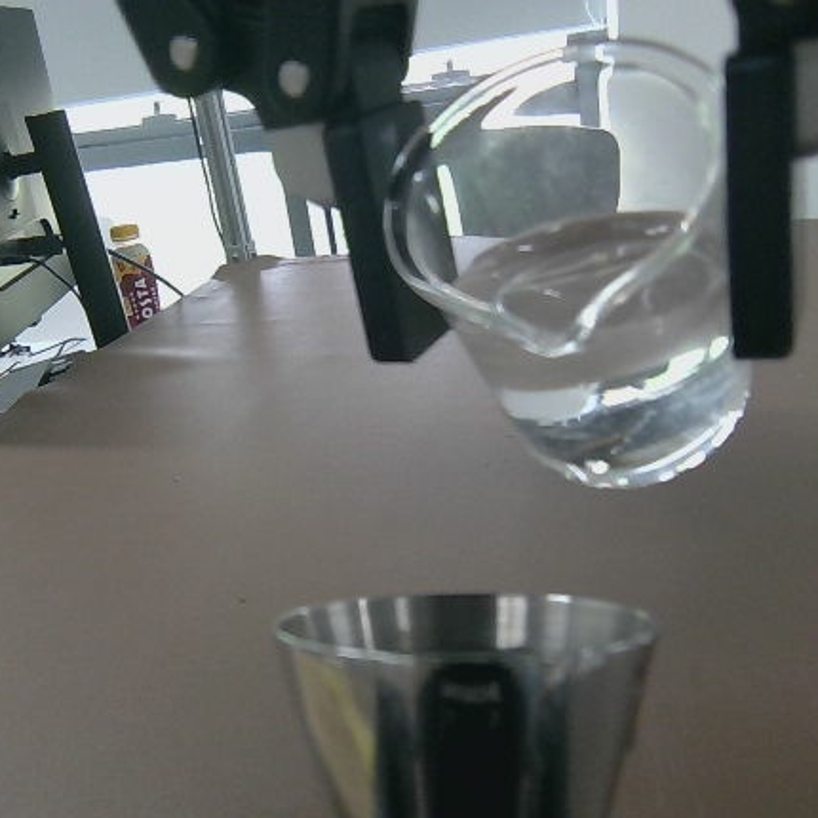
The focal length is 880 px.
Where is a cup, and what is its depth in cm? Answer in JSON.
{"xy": [558, 200], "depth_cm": 13.6}
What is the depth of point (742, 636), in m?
0.39
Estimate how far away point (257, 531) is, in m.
0.53
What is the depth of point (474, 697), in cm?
14.0
